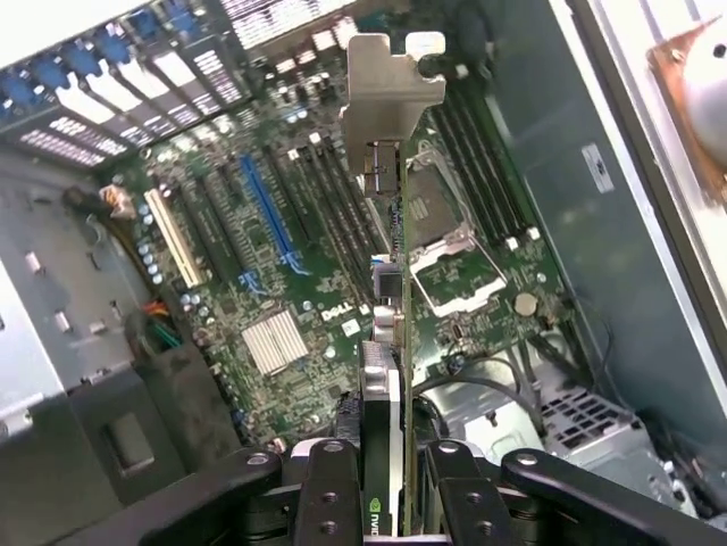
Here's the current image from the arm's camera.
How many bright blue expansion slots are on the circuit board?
One
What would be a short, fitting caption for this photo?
Gripper holding a graphics card over a motherboard
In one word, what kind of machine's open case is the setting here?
Computer
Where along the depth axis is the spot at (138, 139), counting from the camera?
about 35.6 cm
